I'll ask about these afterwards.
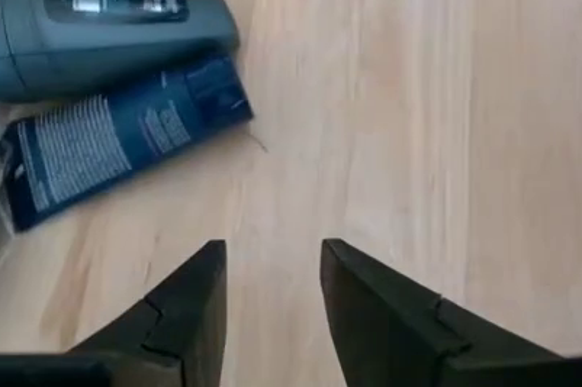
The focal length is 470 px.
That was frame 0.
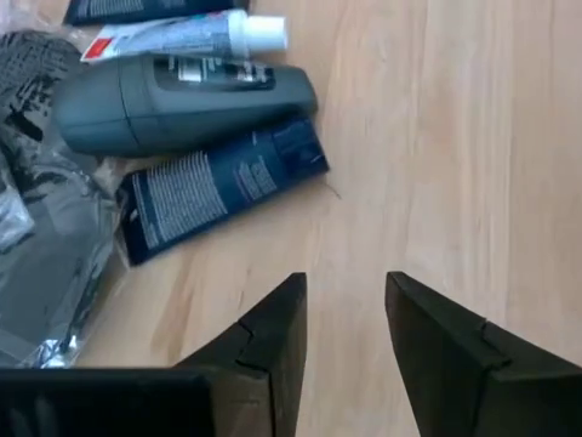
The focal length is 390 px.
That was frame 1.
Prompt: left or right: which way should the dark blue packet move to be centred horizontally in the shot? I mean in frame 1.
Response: right

